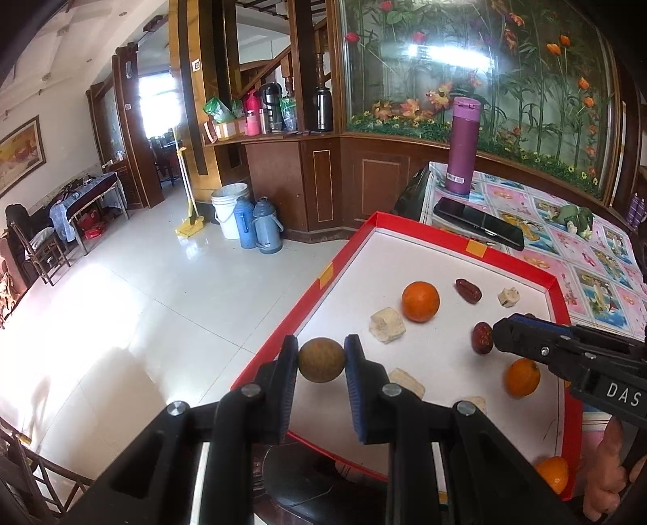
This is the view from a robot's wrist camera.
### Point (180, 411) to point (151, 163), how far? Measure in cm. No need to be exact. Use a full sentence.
From point (180, 411) to point (151, 163) it is 377 centimetres.

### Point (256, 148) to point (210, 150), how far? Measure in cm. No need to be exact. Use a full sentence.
From point (256, 148) to point (210, 150) it is 55 centimetres.

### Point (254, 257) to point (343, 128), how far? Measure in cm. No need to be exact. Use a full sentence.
From point (254, 257) to point (343, 128) it is 102 centimetres.

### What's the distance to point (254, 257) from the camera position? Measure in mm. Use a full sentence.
From the viewpoint of this photo, point (254, 257) is 1649 millimetres away.

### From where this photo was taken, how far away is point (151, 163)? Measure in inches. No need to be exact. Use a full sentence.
Point (151, 163) sits 102 inches from the camera.

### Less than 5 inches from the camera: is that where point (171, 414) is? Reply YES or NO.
YES.

